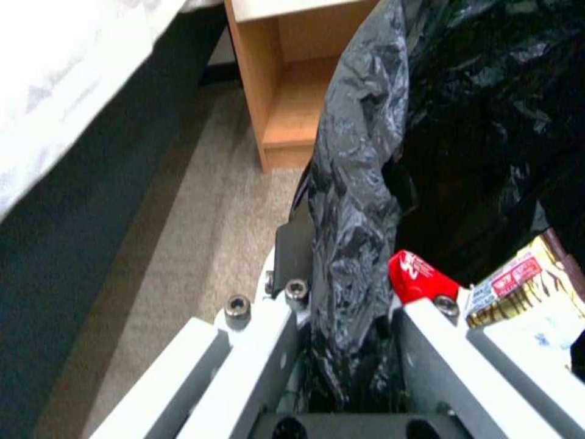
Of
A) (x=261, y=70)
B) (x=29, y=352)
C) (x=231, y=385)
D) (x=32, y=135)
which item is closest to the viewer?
(x=231, y=385)

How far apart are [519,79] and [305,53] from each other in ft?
2.570

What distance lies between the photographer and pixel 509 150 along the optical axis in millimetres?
196

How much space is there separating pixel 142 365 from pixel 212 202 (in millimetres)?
314

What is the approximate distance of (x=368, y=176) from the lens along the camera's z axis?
0.298 ft

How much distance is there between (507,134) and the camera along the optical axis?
7.45 inches

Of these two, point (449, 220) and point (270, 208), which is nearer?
point (449, 220)

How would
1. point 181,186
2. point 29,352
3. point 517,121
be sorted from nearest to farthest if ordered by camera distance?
point 517,121 → point 29,352 → point 181,186

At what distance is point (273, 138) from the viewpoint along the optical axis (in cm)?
71.0

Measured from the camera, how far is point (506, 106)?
0.179 metres

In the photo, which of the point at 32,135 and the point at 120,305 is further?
the point at 120,305

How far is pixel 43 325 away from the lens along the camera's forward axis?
0.312m

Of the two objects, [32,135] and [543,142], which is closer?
[543,142]

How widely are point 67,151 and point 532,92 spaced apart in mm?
423

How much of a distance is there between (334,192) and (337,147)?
0.012 m

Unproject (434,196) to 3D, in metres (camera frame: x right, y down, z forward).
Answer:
(0.105, -0.012, 0.219)

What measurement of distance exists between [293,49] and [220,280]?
1.850 ft

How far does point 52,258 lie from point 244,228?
382mm

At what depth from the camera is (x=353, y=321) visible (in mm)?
80

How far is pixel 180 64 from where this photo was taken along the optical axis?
1.865ft

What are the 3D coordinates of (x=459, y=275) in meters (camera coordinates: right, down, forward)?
(0.135, 0.035, 0.240)

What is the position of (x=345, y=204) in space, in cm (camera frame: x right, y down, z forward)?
(1.6, -0.3, 8.8)

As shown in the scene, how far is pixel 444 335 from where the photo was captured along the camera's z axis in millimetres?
75
